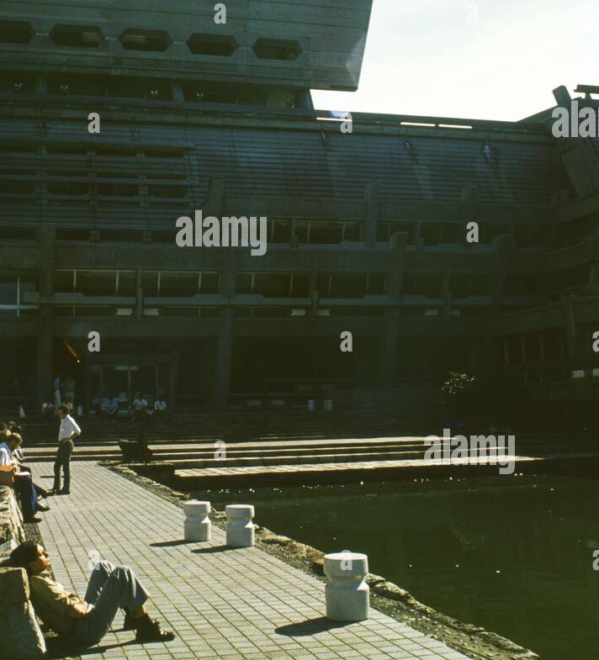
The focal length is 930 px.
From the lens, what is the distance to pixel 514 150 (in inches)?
2264

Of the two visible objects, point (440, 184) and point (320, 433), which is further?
point (440, 184)

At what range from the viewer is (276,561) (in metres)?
11.4

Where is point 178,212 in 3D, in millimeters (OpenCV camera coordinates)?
(-6441, -6292, 48864)

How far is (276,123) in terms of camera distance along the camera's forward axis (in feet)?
175

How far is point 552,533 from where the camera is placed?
15.3 m

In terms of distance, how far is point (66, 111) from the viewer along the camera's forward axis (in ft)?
164

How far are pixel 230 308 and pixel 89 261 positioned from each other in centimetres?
713

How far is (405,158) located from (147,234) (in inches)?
647

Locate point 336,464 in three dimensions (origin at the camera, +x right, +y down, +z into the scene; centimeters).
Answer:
(93, 350, 2472)

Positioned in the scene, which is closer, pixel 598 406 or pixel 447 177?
pixel 598 406

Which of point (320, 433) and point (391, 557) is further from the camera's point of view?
point (320, 433)

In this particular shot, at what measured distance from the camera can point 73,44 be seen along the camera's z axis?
57394 mm

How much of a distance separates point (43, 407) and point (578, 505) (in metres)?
25.4

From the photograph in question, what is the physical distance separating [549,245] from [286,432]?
24.6 metres

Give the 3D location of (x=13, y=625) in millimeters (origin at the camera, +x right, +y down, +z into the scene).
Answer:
(-2096, 2161, 6792)

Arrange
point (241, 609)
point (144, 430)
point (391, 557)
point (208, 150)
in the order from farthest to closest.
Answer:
point (208, 150) → point (144, 430) → point (391, 557) → point (241, 609)

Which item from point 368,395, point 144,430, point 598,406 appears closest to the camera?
point 144,430

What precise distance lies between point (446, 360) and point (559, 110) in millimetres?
17575

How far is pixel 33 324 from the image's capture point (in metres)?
43.4

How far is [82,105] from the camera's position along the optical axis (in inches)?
2018

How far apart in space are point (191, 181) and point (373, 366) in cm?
1402

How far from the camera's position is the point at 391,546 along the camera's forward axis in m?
14.3
